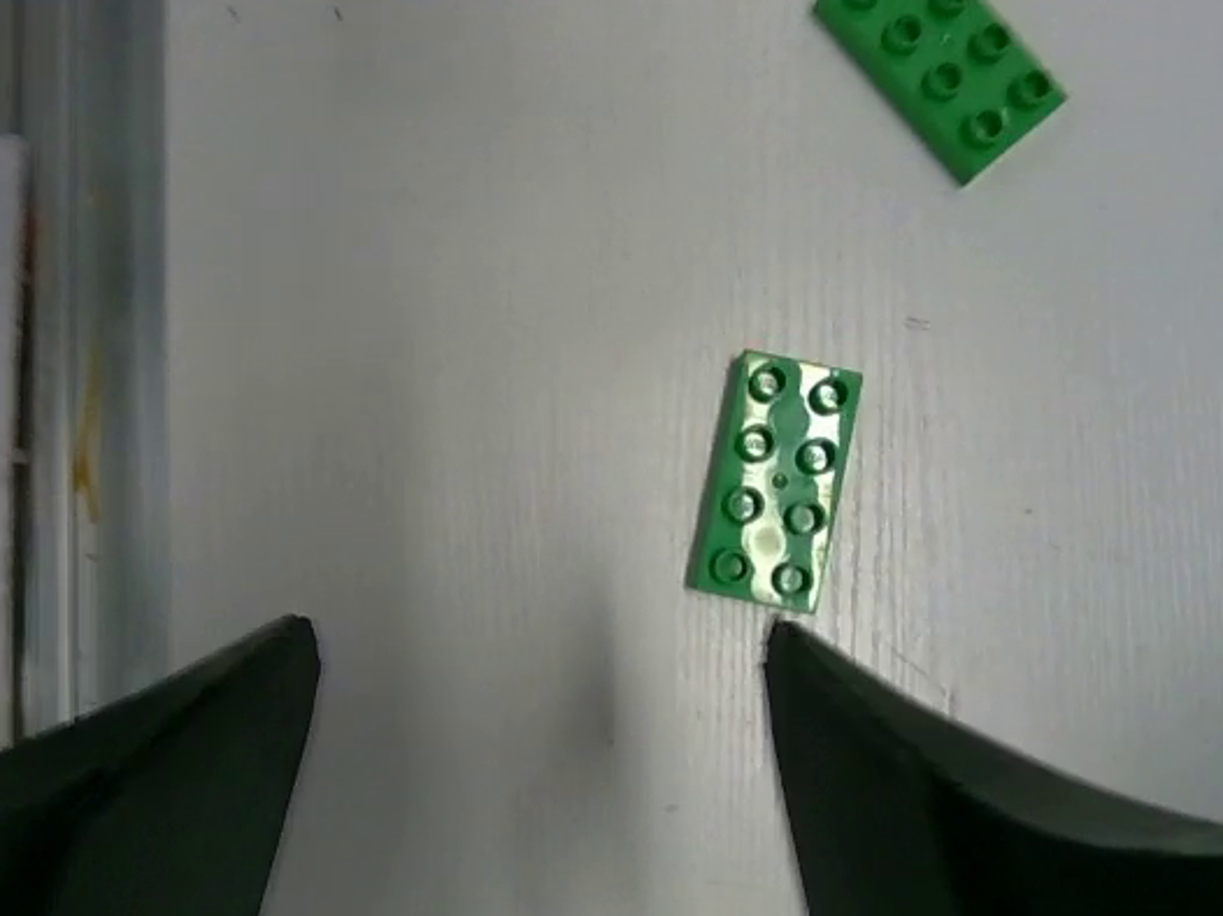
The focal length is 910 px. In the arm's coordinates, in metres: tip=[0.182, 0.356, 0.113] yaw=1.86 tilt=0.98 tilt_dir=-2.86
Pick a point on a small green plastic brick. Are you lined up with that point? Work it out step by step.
Small green plastic brick: pixel (780, 449)
Going straight down, the gripper lands at: (548, 633)
Error right in the image ≈ 0.059 m
Error up in the image ≈ 0.048 m
Image right, in the arm's axes = (cos(yaw), sin(yaw)) = (cos(1.86), sin(1.86)) = (-0.285, 0.958)
Image up, in the arm's axes = (-sin(yaw), cos(yaw)) = (-0.958, -0.285)
Move = error right × image right + error up × image up = 0.059 × (-0.285, 0.958) + 0.048 × (-0.958, -0.285) = (-0.063, 0.043) m
New position = tip + move = (0.182, 0.356) + (-0.063, 0.043) = (0.119, 0.399) m
Distance to move = √((-0.063)² + 0.043²) = 0.076 m
Lined up (within 0.02 m)? 0.076 ≥ 0.02, so no
